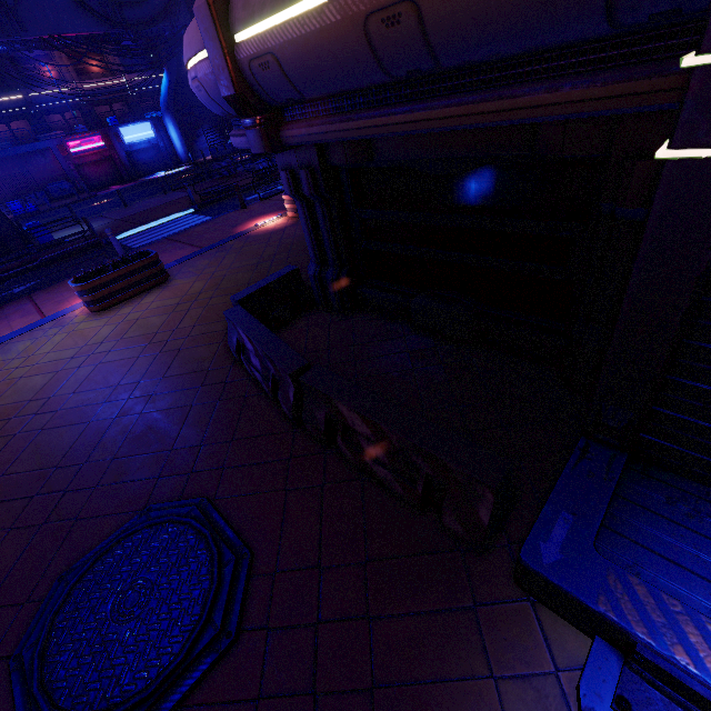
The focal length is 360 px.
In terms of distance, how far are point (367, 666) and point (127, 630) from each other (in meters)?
2.16

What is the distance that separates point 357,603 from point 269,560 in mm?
978

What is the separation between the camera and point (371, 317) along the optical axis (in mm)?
6789

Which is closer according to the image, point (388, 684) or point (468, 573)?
point (388, 684)

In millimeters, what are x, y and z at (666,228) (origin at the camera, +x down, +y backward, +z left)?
(-789, -2205, -1926)

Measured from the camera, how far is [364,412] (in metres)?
3.65

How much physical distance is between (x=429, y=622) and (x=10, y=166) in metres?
47.3

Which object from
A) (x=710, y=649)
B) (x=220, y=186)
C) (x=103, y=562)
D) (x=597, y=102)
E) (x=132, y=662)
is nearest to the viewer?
(x=710, y=649)

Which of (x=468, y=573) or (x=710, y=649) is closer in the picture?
(x=710, y=649)

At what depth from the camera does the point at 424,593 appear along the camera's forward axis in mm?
3059

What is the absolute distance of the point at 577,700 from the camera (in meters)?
2.41

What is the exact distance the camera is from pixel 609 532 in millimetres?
2990

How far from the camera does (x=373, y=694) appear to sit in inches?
103

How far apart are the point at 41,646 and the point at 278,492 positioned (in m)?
2.36

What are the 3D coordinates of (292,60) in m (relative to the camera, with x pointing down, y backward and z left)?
(-3.22, -3.88, 0.69)

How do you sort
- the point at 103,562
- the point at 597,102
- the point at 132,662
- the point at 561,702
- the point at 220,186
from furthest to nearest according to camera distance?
the point at 220,186
the point at 103,562
the point at 132,662
the point at 597,102
the point at 561,702

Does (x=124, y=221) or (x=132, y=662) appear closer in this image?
(x=132, y=662)

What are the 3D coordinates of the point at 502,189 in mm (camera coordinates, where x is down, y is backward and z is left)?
(-2020, -4324, -1790)

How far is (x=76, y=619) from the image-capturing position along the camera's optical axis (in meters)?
3.32

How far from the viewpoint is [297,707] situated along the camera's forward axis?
264 cm

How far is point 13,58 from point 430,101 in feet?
173

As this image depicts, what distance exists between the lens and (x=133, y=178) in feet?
127

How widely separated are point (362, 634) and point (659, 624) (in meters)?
2.08
